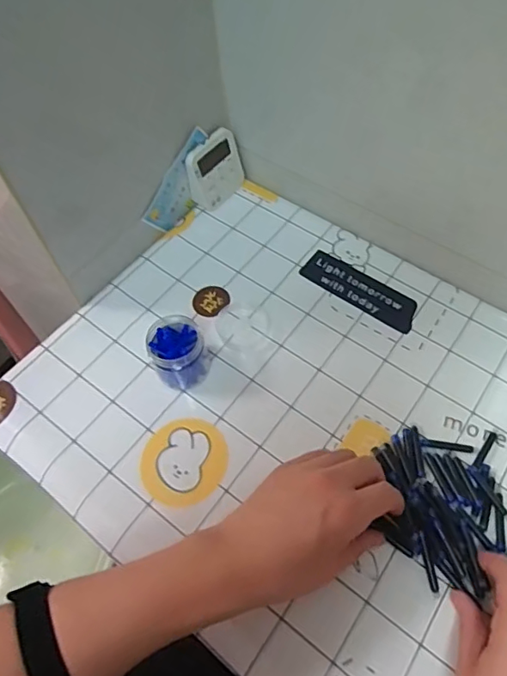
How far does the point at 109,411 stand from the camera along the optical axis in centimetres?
52.3

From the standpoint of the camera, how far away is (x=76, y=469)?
496mm

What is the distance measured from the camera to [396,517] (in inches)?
17.43

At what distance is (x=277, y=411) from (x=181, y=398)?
3.70 inches

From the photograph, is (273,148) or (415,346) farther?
(273,148)

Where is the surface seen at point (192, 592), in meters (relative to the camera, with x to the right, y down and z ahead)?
(-0.038, 0.162, 0.353)

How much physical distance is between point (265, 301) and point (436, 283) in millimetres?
195

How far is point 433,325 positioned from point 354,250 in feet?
0.430

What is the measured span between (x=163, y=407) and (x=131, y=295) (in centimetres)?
14.1

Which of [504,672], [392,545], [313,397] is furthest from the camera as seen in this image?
[313,397]

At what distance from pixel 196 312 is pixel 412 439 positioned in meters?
0.258

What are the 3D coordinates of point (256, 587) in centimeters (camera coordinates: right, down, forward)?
(0.3, 16.3, 35.9)

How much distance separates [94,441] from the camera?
20.01 inches

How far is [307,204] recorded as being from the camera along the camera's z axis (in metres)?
0.647

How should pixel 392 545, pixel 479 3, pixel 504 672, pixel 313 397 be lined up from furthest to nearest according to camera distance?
pixel 313 397 > pixel 392 545 > pixel 479 3 > pixel 504 672

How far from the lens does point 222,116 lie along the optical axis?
0.621 m

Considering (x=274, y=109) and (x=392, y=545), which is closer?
(x=392, y=545)

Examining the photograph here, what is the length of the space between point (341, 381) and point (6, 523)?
102.4 cm

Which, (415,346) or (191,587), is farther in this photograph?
(415,346)

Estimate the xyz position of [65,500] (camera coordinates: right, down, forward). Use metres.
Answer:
(-0.163, 0.140, 0.485)

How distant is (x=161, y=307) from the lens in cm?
57.7

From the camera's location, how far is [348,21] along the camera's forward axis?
0.456 meters

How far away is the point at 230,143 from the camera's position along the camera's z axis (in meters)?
0.634
